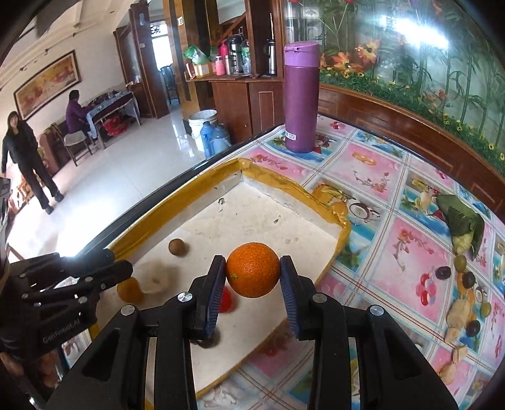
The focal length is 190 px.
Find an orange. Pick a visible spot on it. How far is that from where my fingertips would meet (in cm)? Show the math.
Where the fingertips would meet: pixel (252, 264), depth ≈ 12.9 cm
Orange: pixel (252, 270), depth ≈ 10.1 cm
Forward = object depth − fingertip depth = 10.1 − 12.9 = -2.8 cm
Right of the fingertips ≈ 0.0 cm
Down from the fingertips ≈ -0.4 cm
Straight-line distance = √(forward² + right² + down²) = √((-2.8)² + 0.0² + (-0.4)²) = 2.8 cm
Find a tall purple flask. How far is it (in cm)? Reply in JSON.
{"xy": [300, 98], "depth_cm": 29.2}
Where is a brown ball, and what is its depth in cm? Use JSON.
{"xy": [176, 246], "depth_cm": 21.5}
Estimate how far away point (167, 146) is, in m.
2.12
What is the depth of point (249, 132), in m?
1.44
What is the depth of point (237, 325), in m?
0.17
